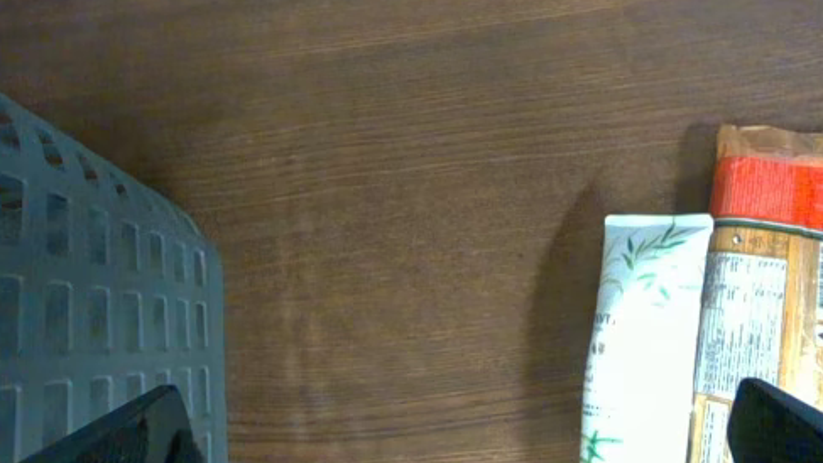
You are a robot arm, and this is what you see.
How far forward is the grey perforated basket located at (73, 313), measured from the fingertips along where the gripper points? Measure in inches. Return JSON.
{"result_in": 4.1}
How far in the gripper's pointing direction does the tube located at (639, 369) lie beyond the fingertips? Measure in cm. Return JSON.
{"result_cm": 16.0}
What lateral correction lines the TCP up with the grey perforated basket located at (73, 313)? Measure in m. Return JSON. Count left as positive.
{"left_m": 0.152}
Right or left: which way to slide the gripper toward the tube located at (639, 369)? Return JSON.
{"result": "right"}
